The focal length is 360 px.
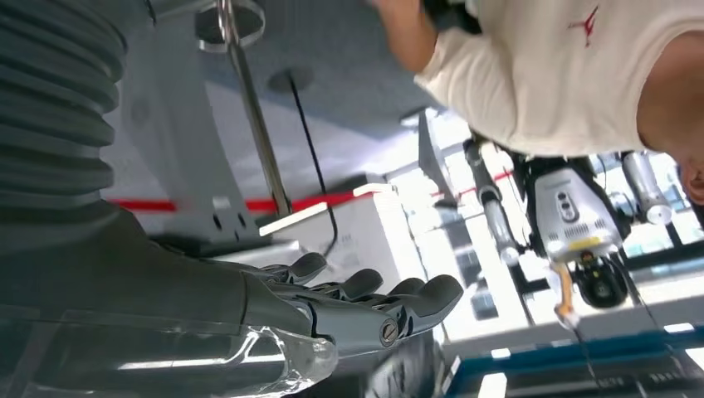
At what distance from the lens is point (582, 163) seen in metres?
1.499

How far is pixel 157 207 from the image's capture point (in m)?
1.100
